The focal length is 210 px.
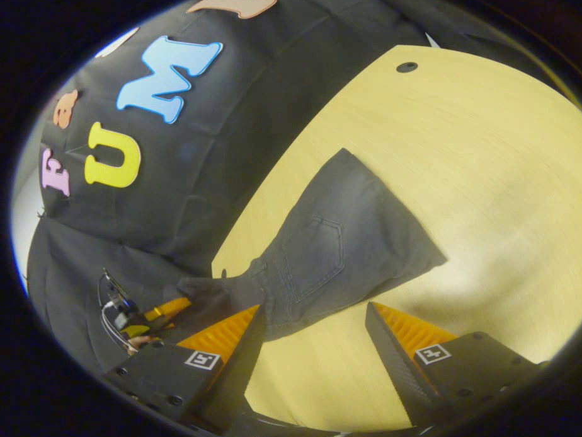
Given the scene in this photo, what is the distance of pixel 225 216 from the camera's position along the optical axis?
32.84 inches

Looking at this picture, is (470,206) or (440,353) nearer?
(440,353)

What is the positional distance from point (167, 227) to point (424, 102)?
3.356 feet

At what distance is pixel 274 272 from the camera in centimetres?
34.0

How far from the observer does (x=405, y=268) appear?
0.543 ft

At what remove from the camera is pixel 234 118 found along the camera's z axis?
56.1 centimetres

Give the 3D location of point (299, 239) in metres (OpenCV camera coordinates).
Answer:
(0.013, 0.038, 0.315)

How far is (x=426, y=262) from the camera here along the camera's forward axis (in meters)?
0.156

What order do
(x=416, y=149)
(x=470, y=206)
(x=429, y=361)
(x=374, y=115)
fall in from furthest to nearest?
1. (x=374, y=115)
2. (x=416, y=149)
3. (x=470, y=206)
4. (x=429, y=361)

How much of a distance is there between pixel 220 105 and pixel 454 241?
682mm

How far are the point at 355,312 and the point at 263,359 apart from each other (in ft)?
0.958

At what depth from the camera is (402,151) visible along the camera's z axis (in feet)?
0.776

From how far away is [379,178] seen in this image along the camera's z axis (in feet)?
0.849

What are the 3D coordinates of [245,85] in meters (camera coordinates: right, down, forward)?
(-0.153, -0.456, 0.478)

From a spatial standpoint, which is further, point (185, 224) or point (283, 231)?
point (185, 224)

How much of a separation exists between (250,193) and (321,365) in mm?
686

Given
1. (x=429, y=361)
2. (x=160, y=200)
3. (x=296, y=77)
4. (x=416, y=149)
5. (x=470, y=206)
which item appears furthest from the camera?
(x=160, y=200)

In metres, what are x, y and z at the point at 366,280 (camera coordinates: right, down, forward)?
(0.078, 0.074, 0.191)

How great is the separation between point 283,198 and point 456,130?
1.255ft

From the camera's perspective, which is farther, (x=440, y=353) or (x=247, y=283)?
(x=247, y=283)

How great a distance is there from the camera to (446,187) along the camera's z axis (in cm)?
17.4

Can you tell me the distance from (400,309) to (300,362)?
213 mm

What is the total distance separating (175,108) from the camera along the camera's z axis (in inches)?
18.96
